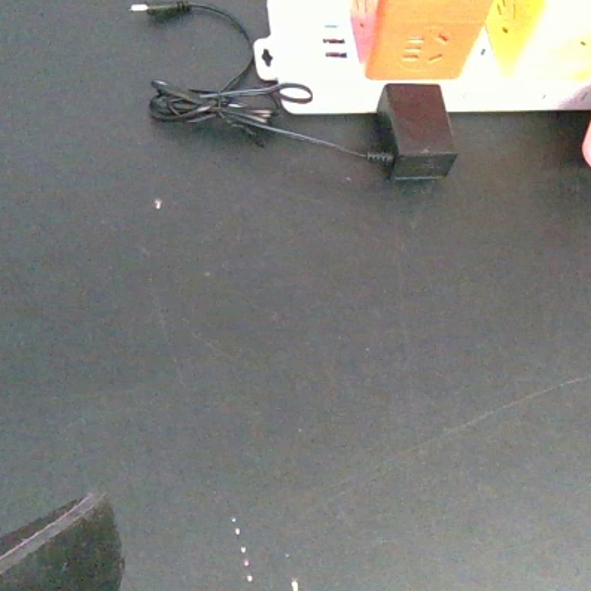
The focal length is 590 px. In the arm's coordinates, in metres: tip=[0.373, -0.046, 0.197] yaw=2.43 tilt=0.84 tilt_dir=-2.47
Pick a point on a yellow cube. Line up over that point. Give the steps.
Yellow cube: at (524, 11)
Spot straight below the gripper: (304, 555)
Error right in the picture: about 0.097 m
Error up in the picture: about 0.275 m
Picture right, in the arm's axes = (cos(yaw), sin(yaw)) = (cos(2.43), sin(2.43)) = (-0.757, 0.653)
Picture up, in the arm's axes = (-sin(yaw), cos(yaw)) = (-0.653, -0.757)
Move = error right * picture right + error up * picture up = 0.097 * (-0.757, 0.653) + 0.275 * (-0.653, -0.757) = (-0.253, -0.145) m
Target = tip + move = (0.373, -0.046) + (-0.253, -0.145) = (0.120, -0.191) m
Distance to move = sqrt((-0.253)^2 + (-0.145)^2) = 0.292 m
Lined up to begin with (within 0.02 m)? 0.292 >= 0.02, so no
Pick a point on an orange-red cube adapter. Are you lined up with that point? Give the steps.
Orange-red cube adapter: at (427, 26)
Spot straight below the gripper: (304, 555)
Error right in the picture: about 0.042 m
Error up in the picture: about 0.251 m
Picture right, in the arm's axes = (cos(yaw), sin(yaw)) = (cos(2.43), sin(2.43)) = (-0.757, 0.653)
Picture up, in the arm's axes = (-sin(yaw), cos(yaw)) = (-0.653, -0.757)
Move = error right * picture right + error up * picture up = 0.042 * (-0.757, 0.653) + 0.251 * (-0.653, -0.757) = (-0.196, -0.163) m
Target = tip + move = (0.373, -0.046) + (-0.196, -0.163) = (0.177, -0.209) m
Distance to move = sqrt((-0.196)^2 + (-0.163)^2) = 0.255 m
Lined up (within 0.02 m)? 0.255 >= 0.02, so no
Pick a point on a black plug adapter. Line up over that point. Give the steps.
Black plug adapter: at (416, 130)
Spot straight below the gripper: (304, 555)
Error right in the picture: about 0.046 m
Error up in the picture: about 0.221 m
Picture right, in the arm's axes = (cos(yaw), sin(yaw)) = (cos(2.43), sin(2.43)) = (-0.757, 0.653)
Picture up, in the arm's axes = (-sin(yaw), cos(yaw)) = (-0.653, -0.757)
Move = error right * picture right + error up * picture up = 0.046 * (-0.757, 0.653) + 0.221 * (-0.653, -0.757) = (-0.179, -0.137) m
Target = tip + move = (0.373, -0.046) + (-0.179, -0.137) = (0.194, -0.183) m
Distance to move = sqrt((-0.179)^2 + (-0.137)^2) = 0.225 m
Lined up to begin with (within 0.02 m)? 0.225 >= 0.02, so no
